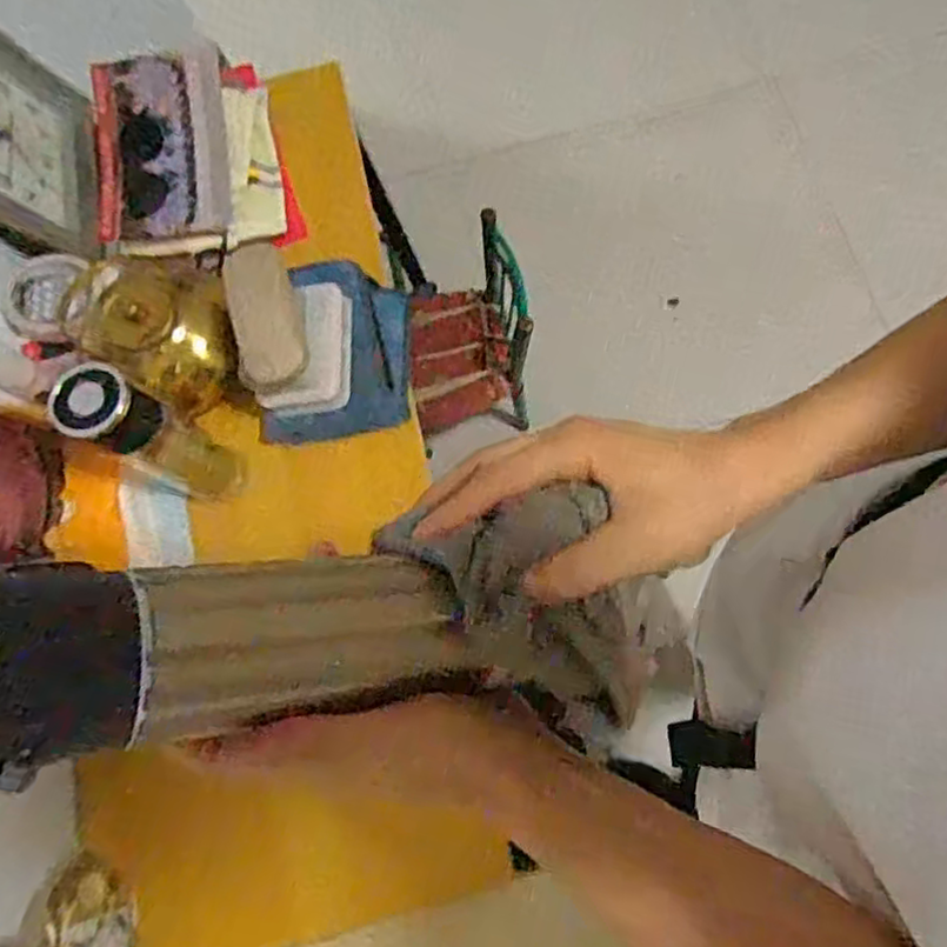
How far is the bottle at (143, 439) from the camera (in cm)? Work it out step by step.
Opposite edges: (51, 386), (241, 482)
Physical size: about 20.4 cm
Size in the image = sqrt((241 - 51)^2 + (482 - 386)^2) = 213 px
Focal length: about 800 px
Distance = focal length * physical size / size in the image = 800 * 20.4 / 213 = 76.6 cm
